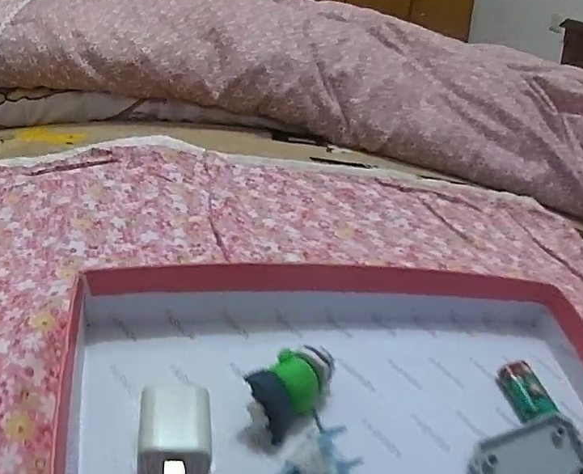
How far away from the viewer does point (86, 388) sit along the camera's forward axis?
188 millimetres

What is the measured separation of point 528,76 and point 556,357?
612mm

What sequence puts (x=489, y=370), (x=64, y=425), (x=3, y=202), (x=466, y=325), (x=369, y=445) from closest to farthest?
(x=64, y=425)
(x=369, y=445)
(x=489, y=370)
(x=466, y=325)
(x=3, y=202)

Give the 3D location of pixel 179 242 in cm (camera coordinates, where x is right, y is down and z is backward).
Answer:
(-7.2, 0.3, -31.5)

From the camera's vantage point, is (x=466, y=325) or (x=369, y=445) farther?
(x=466, y=325)

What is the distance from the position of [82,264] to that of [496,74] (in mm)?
689

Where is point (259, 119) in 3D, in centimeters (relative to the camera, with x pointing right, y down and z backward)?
(-3.9, -16.4, -67.3)

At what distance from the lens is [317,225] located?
387mm

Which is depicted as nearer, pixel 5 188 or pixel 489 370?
pixel 489 370

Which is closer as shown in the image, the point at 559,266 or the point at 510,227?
the point at 559,266

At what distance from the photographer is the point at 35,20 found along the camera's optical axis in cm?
59.6

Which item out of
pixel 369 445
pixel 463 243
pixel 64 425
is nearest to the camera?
pixel 64 425

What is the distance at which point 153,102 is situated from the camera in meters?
0.646

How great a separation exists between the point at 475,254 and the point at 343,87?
0.355 m

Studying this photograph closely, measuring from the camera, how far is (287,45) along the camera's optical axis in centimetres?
66.7

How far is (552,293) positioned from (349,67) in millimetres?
490

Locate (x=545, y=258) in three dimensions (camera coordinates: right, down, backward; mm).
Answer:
(255, 5, -453)

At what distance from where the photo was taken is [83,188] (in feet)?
1.227

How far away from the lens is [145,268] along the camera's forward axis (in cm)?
21.5

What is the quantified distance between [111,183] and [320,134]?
0.360 m

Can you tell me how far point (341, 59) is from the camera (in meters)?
0.692

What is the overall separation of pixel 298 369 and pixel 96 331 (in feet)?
0.320

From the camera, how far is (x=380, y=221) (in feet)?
1.426
